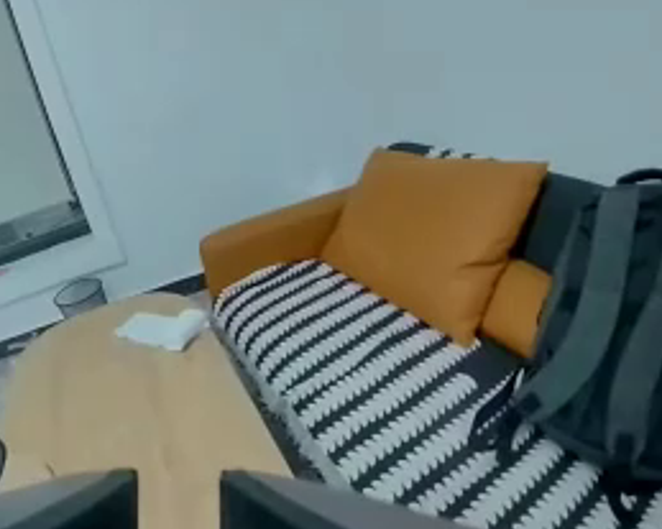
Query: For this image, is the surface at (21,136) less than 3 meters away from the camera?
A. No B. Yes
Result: B.
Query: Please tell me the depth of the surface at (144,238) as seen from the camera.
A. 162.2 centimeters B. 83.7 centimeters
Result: A.
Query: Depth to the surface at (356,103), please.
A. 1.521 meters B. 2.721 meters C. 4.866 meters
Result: A.
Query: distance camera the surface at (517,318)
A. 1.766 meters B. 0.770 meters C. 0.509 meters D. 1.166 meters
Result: B.
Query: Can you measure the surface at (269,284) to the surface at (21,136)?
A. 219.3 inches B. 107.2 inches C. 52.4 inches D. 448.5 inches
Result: C.
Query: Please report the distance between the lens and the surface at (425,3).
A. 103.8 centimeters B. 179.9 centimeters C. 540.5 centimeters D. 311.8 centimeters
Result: A.
